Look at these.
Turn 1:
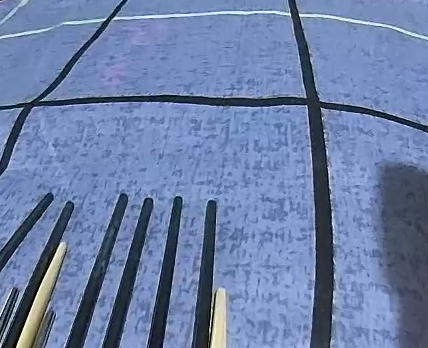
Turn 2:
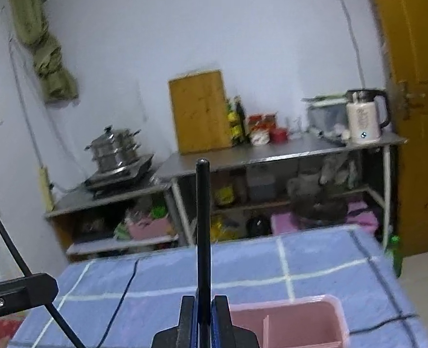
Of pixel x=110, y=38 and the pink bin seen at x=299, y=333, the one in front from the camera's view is the pink bin seen at x=299, y=333.
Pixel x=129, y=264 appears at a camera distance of 671 mm.
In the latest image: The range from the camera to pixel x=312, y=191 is 1564 mm.
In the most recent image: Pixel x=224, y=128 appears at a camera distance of 1627 mm.
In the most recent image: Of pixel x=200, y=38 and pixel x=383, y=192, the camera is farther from pixel x=200, y=38.
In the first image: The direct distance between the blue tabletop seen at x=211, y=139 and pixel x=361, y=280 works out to 98 mm.
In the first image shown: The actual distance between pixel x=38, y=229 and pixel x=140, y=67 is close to 142 mm.
